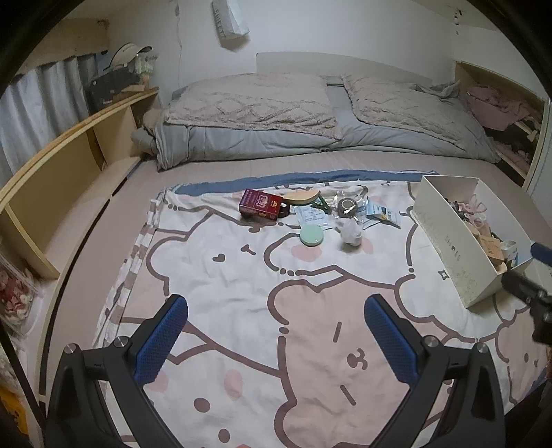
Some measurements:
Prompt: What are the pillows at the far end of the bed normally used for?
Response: Resting the head while sleeping

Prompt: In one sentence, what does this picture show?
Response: A wide-angle view over a bed with a patterned sheet, where a few small items and an open white box lie in front of pillows, with gripper fingers at the bottom of the view.

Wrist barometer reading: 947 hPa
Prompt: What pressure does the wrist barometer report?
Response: The wrist barometer reports 947 hPa.

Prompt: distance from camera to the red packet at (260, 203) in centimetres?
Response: 45.8 cm.

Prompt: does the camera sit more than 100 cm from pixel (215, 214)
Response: No.

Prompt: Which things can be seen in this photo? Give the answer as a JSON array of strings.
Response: ["bed", "patterned sheet", "pillows", "red packet", "mint green round disc", "open white box", "wooden shelf", "curtain", "blue-padded gripper fingers"]

